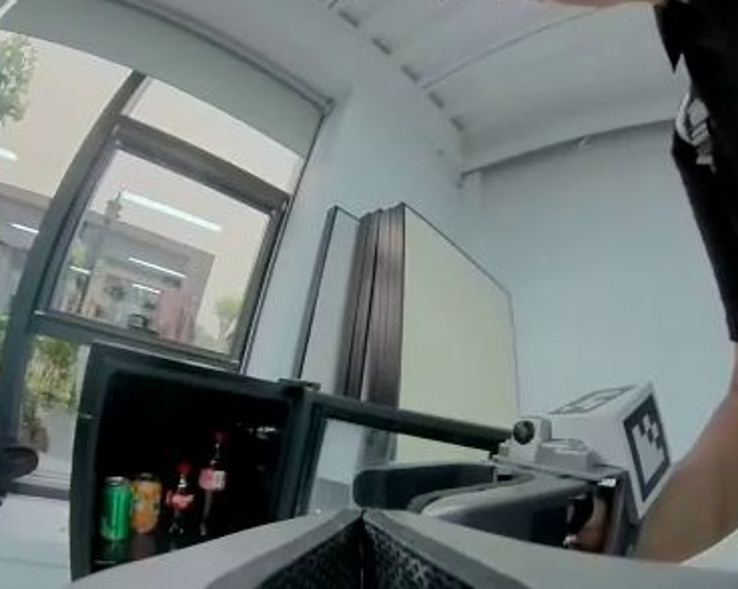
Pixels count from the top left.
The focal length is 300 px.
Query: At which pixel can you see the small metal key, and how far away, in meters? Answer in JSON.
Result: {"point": null, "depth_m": null}
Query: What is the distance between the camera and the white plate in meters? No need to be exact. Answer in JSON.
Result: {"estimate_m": null}
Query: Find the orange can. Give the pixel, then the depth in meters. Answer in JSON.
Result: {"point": [147, 505], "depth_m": 0.4}
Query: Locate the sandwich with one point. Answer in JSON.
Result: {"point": null}
